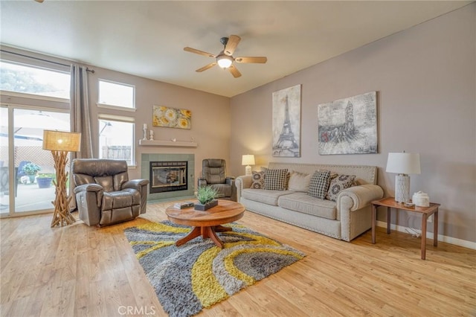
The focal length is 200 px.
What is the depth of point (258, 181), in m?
4.195
